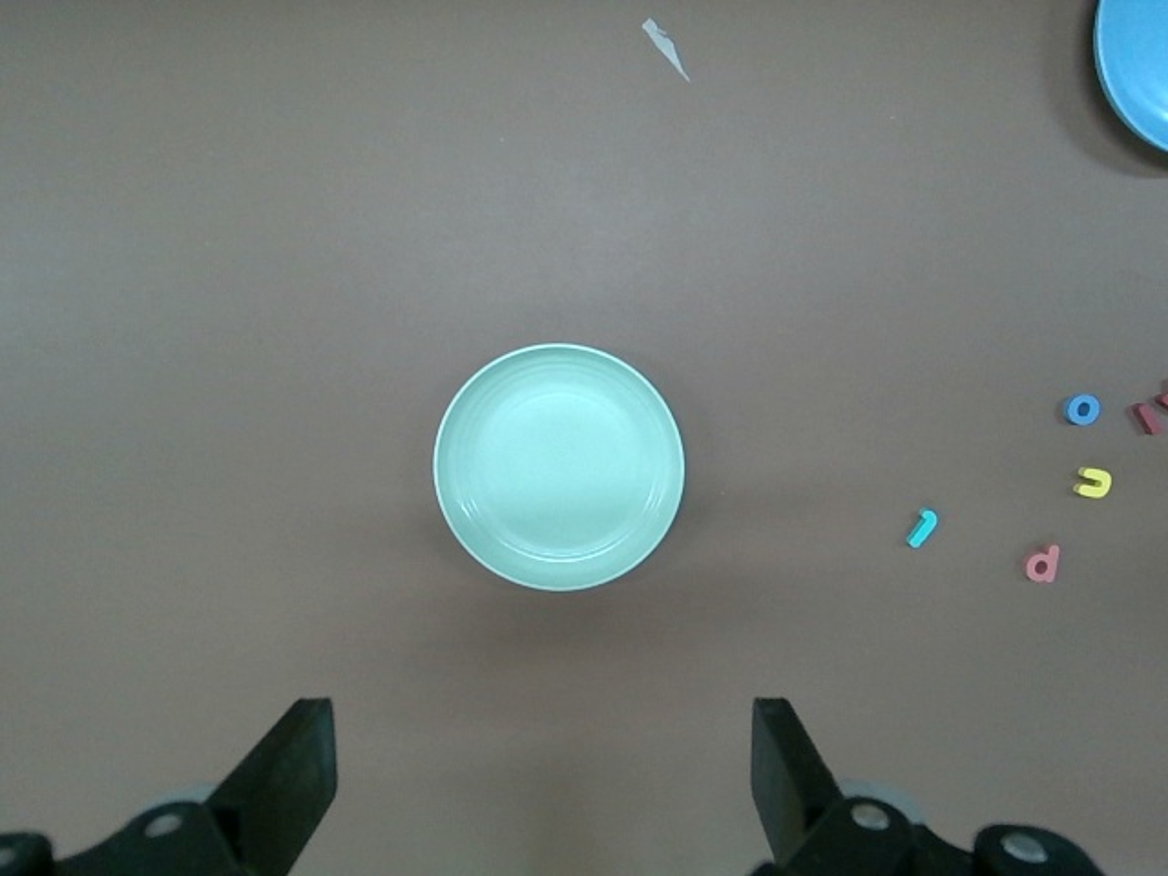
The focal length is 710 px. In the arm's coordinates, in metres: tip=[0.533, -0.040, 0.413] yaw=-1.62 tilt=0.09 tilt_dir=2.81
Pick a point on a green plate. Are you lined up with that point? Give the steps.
Green plate: pixel (557, 448)
Going straight down, the gripper lands at: (589, 435)
Error right in the picture: about -0.026 m
Error up in the picture: about -0.010 m
Picture right, in the arm's axes = (cos(yaw), sin(yaw)) = (cos(-1.62), sin(-1.62)) = (-0.049, -0.999)
Picture up, in the arm's axes = (-sin(yaw), cos(yaw)) = (0.999, -0.049)
Move = error right * picture right + error up * picture up = -0.026 * (-0.049, -0.999) + (-0.010) * (0.999, -0.049) = (-0.009, 0.026) m
New position = tip + move = (0.533, -0.040) + (-0.009, 0.026) = (0.524, -0.014) m
Length of the move = sqrt((-0.009)^2 + 0.026^2) = 0.028 m
Lined up (within 0.02 m)? 0.028 >= 0.02, so no
